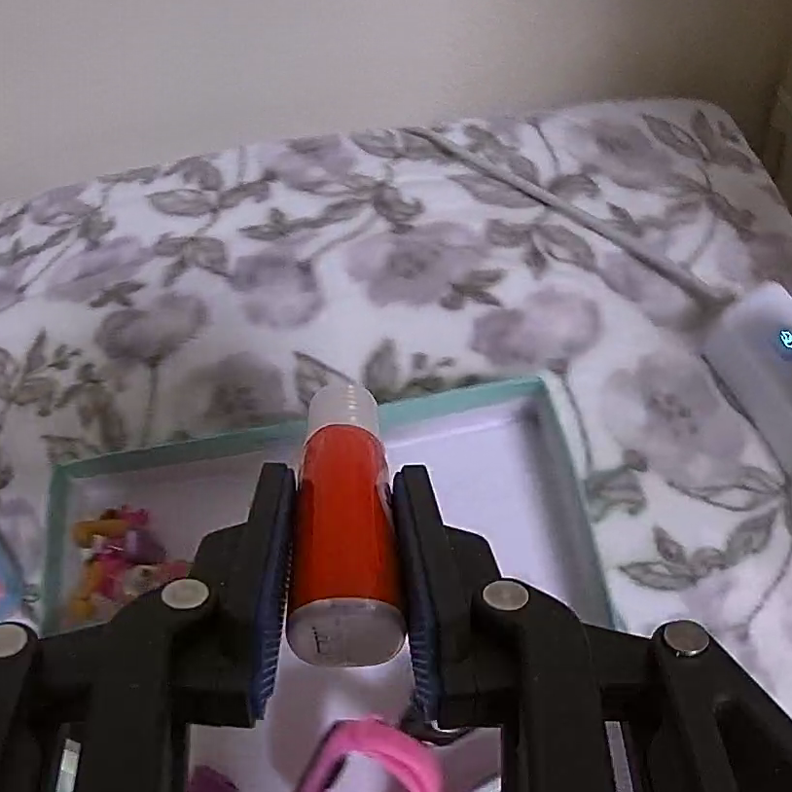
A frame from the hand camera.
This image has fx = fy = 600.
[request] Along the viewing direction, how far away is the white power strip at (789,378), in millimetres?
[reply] 214 mm
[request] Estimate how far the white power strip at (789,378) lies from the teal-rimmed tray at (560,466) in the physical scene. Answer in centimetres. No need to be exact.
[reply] 12 cm
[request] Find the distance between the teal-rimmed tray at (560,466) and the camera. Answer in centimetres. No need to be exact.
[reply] 23 cm
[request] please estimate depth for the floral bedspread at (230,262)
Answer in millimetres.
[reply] 357 mm
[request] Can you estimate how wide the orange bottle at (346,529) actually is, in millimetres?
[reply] 18 mm
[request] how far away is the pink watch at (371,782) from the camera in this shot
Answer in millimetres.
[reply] 181 mm
